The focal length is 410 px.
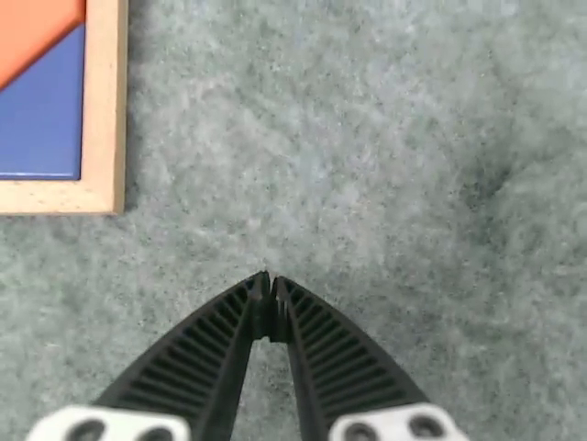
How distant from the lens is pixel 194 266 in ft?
0.428

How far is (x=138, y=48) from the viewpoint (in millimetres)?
134

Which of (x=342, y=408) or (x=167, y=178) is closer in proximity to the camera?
(x=342, y=408)

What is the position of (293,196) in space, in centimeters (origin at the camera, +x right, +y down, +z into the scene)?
(-0.3, -0.8, 13.5)

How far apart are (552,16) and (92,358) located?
0.193m

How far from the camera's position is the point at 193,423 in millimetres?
77

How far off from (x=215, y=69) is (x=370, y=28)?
5.4 centimetres

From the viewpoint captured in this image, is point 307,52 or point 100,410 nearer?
point 100,410

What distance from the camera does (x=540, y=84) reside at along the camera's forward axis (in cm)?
14.6

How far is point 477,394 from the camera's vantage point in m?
0.136

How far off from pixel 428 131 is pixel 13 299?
0.142 meters

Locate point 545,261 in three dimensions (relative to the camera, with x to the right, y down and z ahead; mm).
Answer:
(83, 14, 142)

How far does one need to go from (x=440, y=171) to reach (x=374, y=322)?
0.055m

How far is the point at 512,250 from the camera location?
14.1cm

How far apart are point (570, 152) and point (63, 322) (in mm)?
176

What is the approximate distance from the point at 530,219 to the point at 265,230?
90mm

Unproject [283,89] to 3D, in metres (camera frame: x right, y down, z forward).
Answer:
(-0.006, -0.043, 0.137)

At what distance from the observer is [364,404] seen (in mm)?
82

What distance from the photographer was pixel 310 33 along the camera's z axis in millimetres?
139

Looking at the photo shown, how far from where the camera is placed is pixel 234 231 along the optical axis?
132 mm
